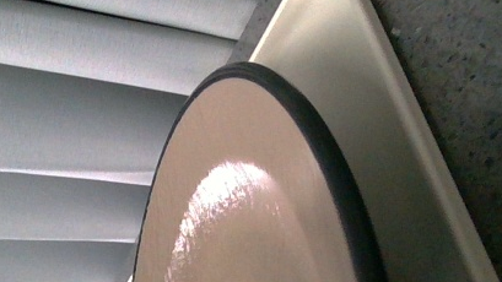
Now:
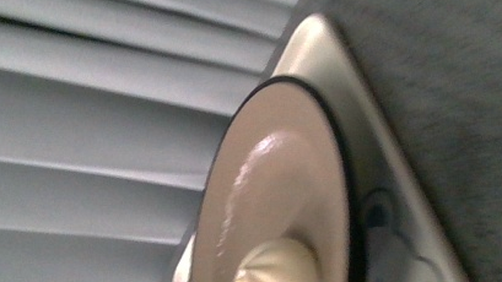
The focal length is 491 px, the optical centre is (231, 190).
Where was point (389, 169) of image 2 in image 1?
out of view
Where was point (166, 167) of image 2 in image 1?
[105, 164]
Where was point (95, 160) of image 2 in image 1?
[0, 156]
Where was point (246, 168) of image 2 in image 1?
[199, 231]
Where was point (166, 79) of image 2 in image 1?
[89, 49]
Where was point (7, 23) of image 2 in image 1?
out of view
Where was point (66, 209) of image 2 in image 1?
out of view
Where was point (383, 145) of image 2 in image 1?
out of view
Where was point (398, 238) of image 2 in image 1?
out of view
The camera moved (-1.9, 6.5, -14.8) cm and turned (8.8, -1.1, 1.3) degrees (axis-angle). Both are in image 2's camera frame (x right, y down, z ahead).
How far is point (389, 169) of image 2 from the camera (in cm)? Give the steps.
In image 1: out of view, so can't triangulate
Depth ~ 24.8 cm
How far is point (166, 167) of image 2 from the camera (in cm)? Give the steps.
In image 1: (105, 164)
Lens distortion: small
Without the rotation = (105, 164) rotated by (-8.8, 1.1, -1.3) degrees = (115, 242)
Disparity in y = 242 - 167 = 75 px
Pixels from centre = 242 - 190 = 52 px
Depth = (focal length * move down - pixels from centre * move ahead) / disparity = (491 * 6.5 - 52 * (-14.8)) / 75 = (3191.5 - (-769.6)) / 75 = 3961.1 / 75 = 52.8 cm
